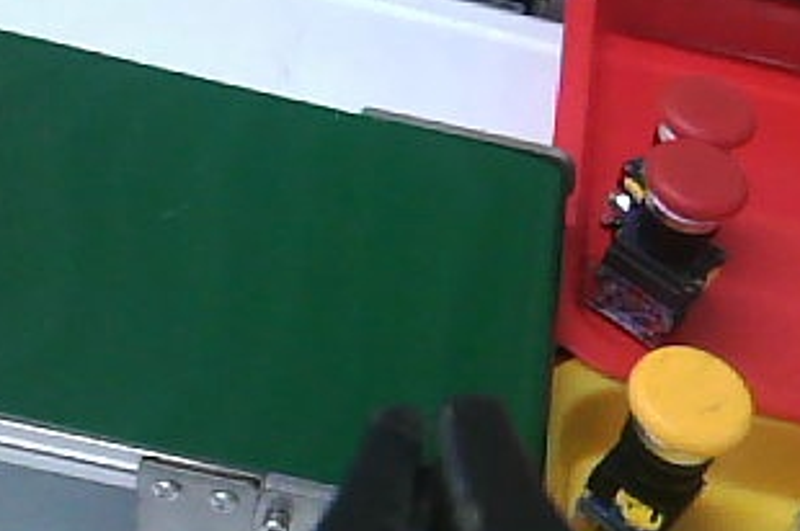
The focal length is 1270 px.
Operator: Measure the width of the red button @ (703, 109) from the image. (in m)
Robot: 0.034 m
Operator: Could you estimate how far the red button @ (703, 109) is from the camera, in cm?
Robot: 47.2 cm
